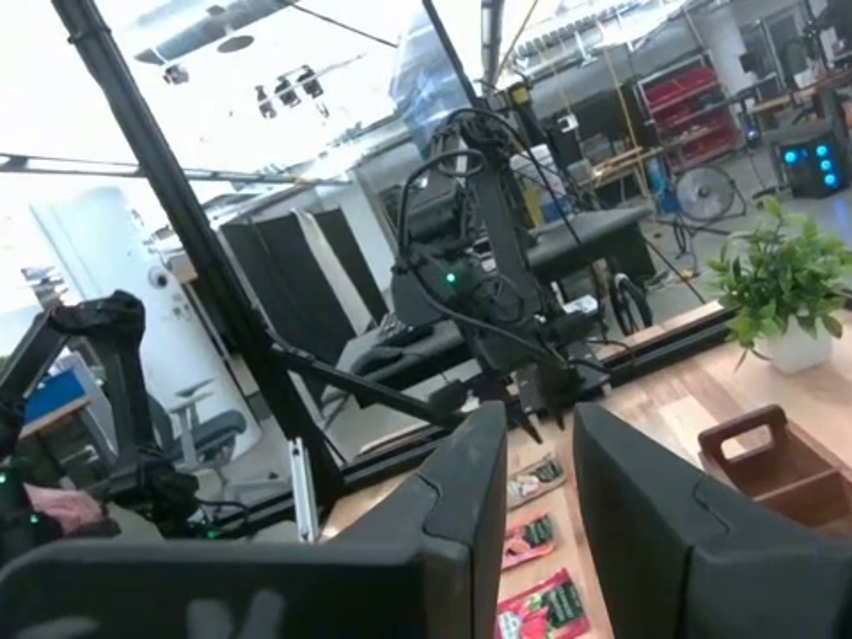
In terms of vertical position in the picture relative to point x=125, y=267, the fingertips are further down.
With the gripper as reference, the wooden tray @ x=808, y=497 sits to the right.
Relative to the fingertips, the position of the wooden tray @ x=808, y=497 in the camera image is lower.
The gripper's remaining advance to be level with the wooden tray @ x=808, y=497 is 9.0 in.
